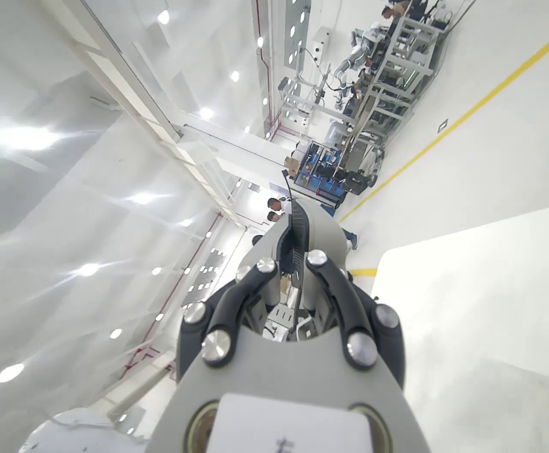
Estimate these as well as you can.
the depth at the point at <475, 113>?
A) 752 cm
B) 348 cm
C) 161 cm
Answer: C
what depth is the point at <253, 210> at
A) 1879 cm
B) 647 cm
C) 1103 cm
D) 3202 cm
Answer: B
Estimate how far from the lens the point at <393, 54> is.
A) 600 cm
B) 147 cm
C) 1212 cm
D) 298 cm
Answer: D
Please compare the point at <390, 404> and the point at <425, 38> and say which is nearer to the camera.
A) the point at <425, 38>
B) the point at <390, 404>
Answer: B
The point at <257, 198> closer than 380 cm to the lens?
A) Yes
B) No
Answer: B
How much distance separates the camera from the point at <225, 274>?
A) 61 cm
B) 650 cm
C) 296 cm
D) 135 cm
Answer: B
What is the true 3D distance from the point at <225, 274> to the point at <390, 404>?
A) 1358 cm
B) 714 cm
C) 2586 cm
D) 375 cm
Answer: B
